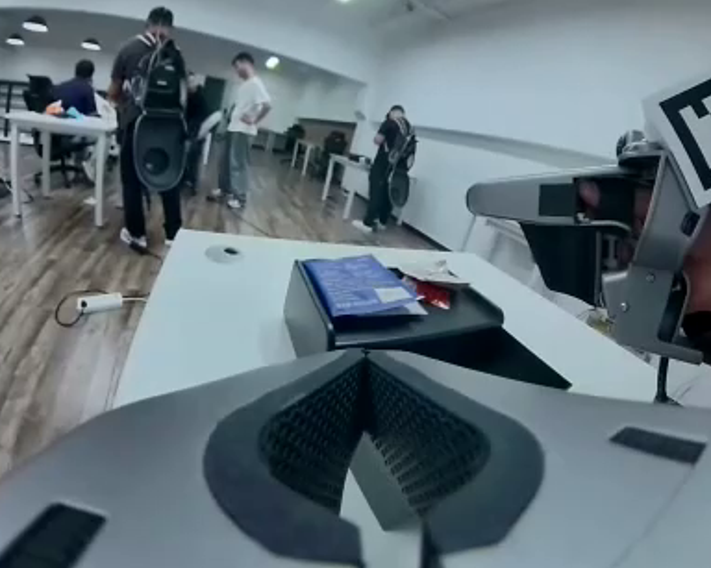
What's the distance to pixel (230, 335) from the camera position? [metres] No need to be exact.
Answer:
0.31
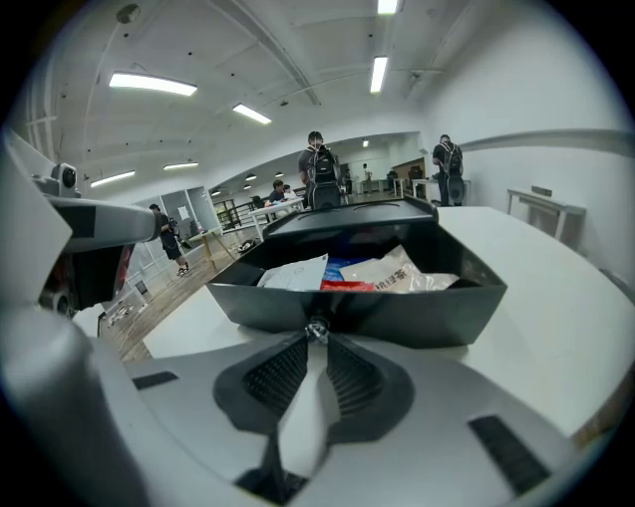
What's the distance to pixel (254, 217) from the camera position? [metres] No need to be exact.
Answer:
2.61
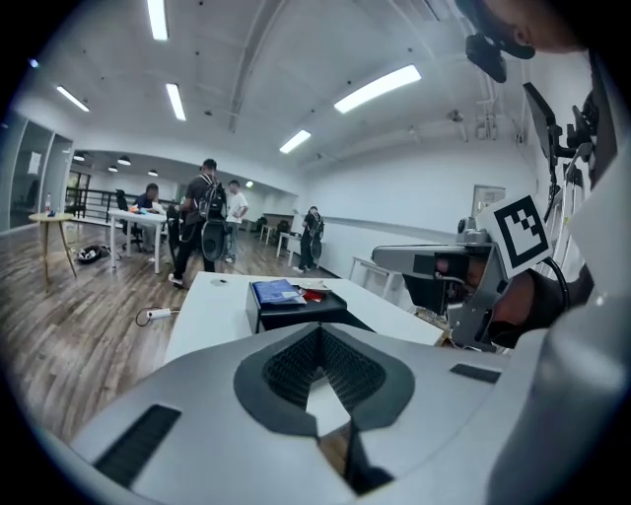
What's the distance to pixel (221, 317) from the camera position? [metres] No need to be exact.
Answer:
0.34
